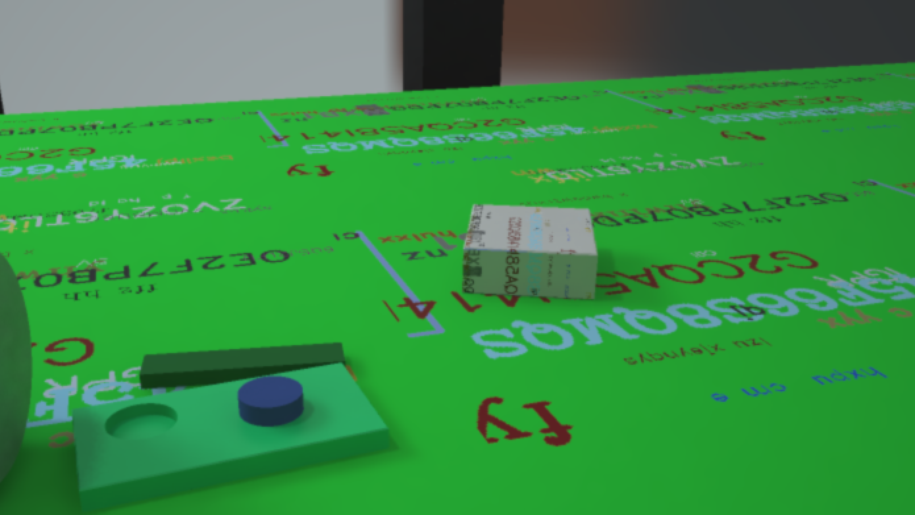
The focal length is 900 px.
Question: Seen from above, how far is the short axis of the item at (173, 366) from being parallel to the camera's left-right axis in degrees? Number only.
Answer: 78

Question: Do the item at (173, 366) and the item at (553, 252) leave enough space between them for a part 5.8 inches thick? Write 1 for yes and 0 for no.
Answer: 0

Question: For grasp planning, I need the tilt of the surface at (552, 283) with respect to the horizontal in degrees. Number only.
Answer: 90

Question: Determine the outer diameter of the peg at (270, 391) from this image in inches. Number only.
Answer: 0.9

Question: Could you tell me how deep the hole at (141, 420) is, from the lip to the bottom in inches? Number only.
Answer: 0.2

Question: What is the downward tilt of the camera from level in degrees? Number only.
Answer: 20

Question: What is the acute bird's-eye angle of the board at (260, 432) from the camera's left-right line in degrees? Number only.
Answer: 24

